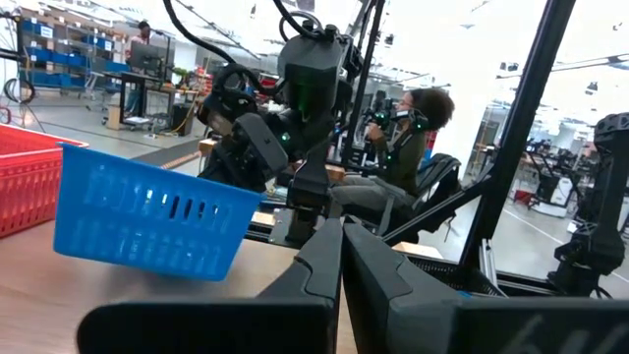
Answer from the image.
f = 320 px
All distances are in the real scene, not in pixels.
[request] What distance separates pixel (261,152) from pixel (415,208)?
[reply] roughly 176.8 centimetres
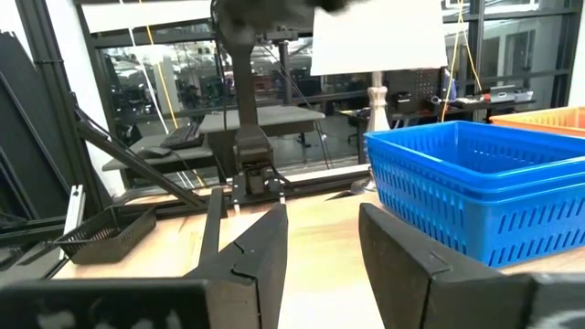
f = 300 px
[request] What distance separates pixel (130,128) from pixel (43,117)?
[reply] roughly 119.4 centimetres
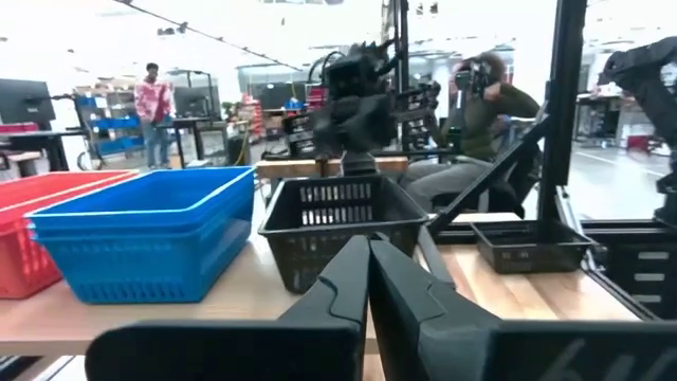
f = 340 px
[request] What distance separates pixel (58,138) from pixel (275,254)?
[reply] roughly 389.5 centimetres
